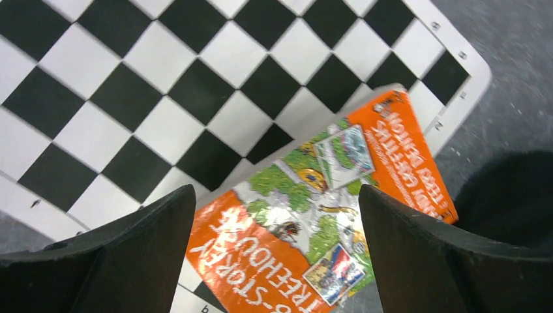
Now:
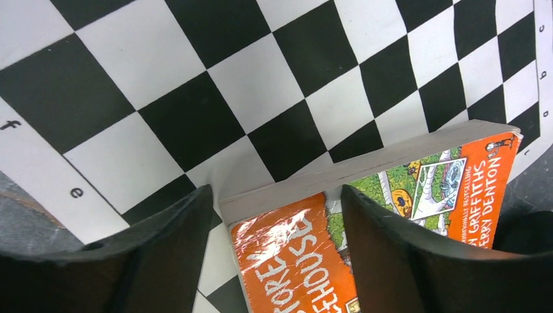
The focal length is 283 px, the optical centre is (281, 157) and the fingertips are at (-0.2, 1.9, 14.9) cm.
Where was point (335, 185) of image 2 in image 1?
[239, 182]
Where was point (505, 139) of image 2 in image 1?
[390, 96]
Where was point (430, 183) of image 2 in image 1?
[332, 155]
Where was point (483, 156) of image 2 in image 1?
[376, 117]
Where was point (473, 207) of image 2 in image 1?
[396, 163]
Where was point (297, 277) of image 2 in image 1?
[242, 259]
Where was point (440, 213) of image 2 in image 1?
[360, 177]
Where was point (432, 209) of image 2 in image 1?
[349, 176]
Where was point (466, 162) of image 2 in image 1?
[361, 128]
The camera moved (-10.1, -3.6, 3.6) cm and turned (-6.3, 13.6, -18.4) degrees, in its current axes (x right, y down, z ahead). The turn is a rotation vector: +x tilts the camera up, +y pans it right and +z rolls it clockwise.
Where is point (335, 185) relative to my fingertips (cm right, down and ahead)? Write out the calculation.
Match in image 1: (239, 182)
Lens distortion: small
With the camera's turn undone = (239, 182) rotated by (6.3, -13.6, 18.4) degrees = (166, 125)
Parallax in x = 166 - 335 = -169 px
Pixels from centre = 166 - 281 = -115 px
Depth = (focal length × move right - pixels from centre × move ahead) / parallax = (283 × (-10.1) - (-115) × 3.6) / (-169) = (-2858.3 - (-414)) / (-169) = -2444.3 / (-169) = 14.5 cm
Right of the camera = (x - centre x) × depth / focal length = (335 - 281) × 14.5 / 283 = 2.8 cm
Down from the camera = (y - centre y) × depth / focal length = (185 - 157) × 14.5 / 283 = 1.4 cm
From the fingertips = (right, down, depth) - fingertips = (2.8, 1.4, 14.5) - (-0.2, 1.9, 14.9) = (3.0, -0.5, -0.4) cm
Between the fingers? maybe
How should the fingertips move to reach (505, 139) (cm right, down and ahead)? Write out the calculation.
Match in image 1: (390, 96)
Lens distortion: small
With the camera's turn undone = (390, 96) rotated by (6.3, -13.6, 18.4) degrees = (338, 94)
Parallax in x = 338 - 505 = -167 px
Pixels from centre = 338 - 281 = 57 px
Depth = (focal length × move right - pixels from centre × move ahead) / parallax = (283 × (-10.1) - 57 × 3.6) / (-167) = (-2858.3 - 205.2) / (-167) = -3063.5 / (-167) = 18.3 cm
Right of the camera ≈ 14.7 cm
Down from the camera ≈ -1.2 cm
From the fingertips = (right, down, depth) - fingertips = (14.7, -1.2, 18.3) - (-0.2, 1.9, 14.9) = (14.9, -3.1, 3.4) cm
Between the fingers? no
